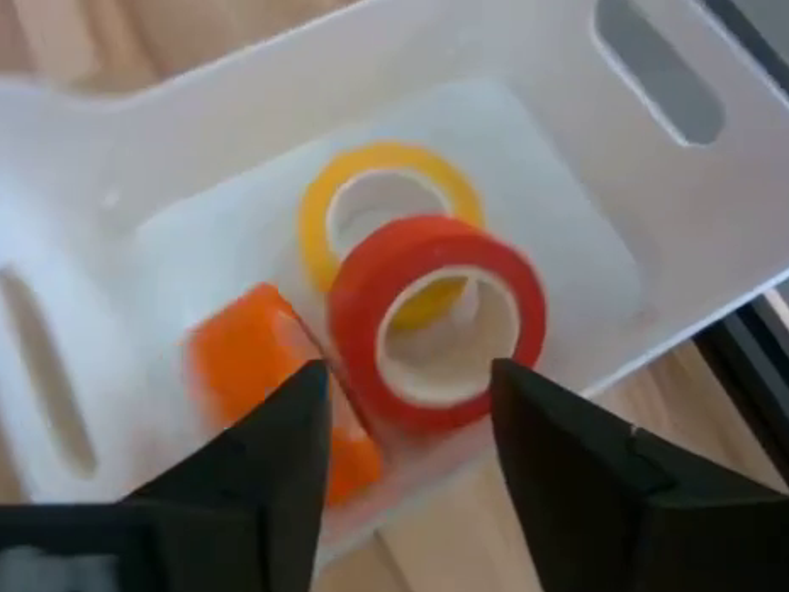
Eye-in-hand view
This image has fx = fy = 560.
Q1. Along the camera's left-right direction, which way would the orange roll at [262, 360] have to move to get farther from the red tape roll at [436, 324]: left or right?
A1. left

Q2. Should a rope on the orange roll at [262, 360] be pulled leftwards to centre it in the frame?
A2. no

